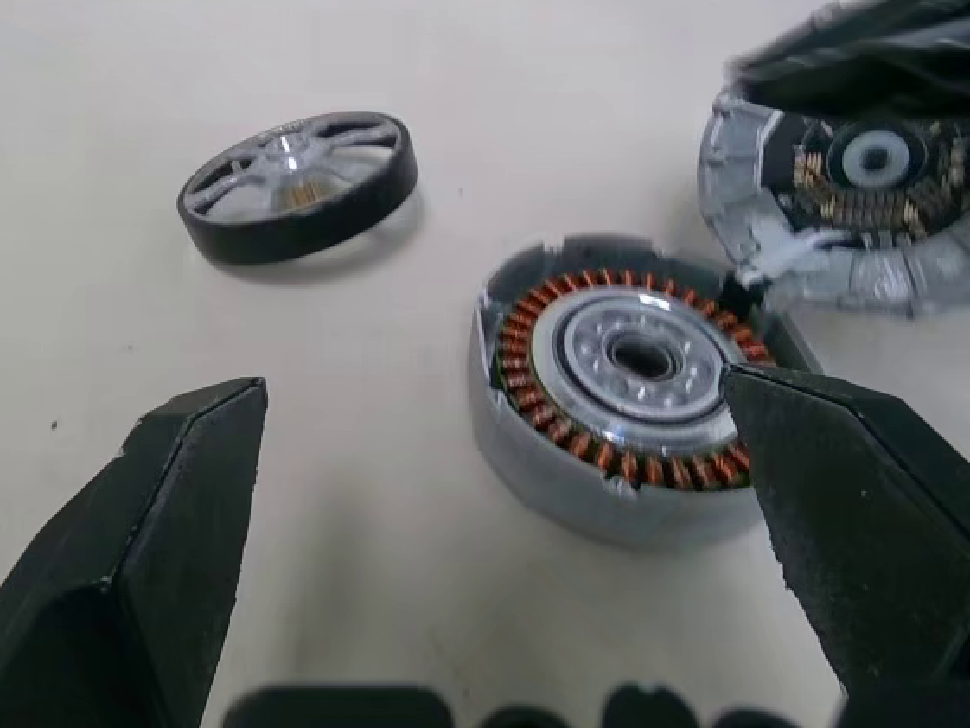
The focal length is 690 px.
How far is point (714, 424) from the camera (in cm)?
13.5
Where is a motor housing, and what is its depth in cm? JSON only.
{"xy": [625, 383], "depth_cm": 14.1}
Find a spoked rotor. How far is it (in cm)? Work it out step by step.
Position in the image: (301, 184)
Opposite edges: (185, 227), (411, 151)
Apparent span = sqrt((411 - 185)^2 + (227 - 151)^2) = 238 px
Real span: about 6.8 cm
Depth = focal length * real span / apparent span = 690 * 6.8 / 238 = 19.7 cm
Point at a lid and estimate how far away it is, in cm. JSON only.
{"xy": [841, 203], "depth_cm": 15.2}
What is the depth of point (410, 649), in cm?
13.1
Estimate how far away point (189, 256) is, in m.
0.21
